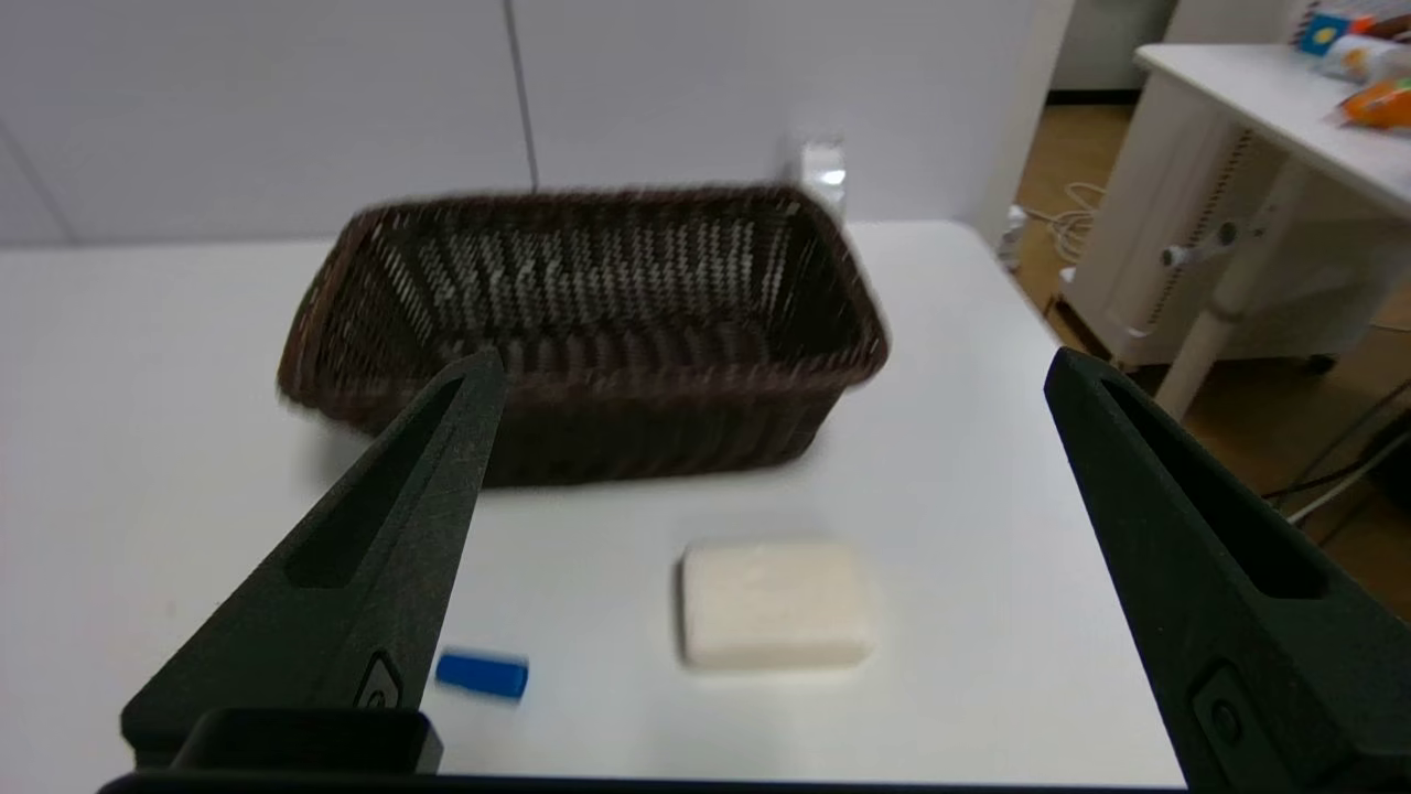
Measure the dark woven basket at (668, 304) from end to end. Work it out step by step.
Physical size ≈ 28.9 cm
Endpoints: (285, 348), (881, 326)
Size in the image = √((881 - 285)² + (348 - 326)²) = 596 px
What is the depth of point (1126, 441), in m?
0.100
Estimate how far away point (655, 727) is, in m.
0.312
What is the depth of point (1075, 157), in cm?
269.3
